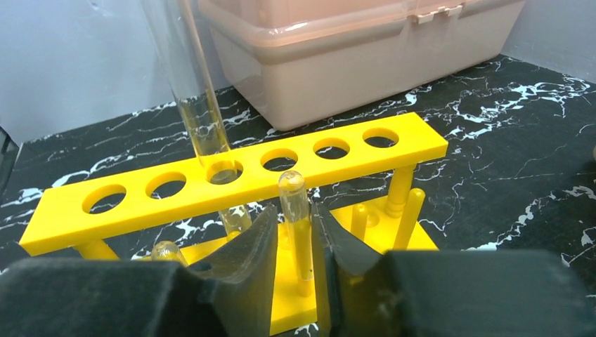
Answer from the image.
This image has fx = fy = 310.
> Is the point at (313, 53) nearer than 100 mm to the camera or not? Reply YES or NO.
NO
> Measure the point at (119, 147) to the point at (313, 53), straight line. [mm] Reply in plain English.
About 249 mm.
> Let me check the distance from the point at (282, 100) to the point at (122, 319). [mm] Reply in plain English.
Looks like 295 mm.
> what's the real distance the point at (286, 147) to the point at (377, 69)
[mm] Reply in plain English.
Straight line: 224 mm.
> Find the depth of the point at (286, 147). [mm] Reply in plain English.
Roughly 183 mm from the viewpoint.
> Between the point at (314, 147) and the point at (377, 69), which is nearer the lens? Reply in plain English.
The closer one is the point at (314, 147).
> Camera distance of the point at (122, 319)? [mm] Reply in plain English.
Somewhere near 38 mm.
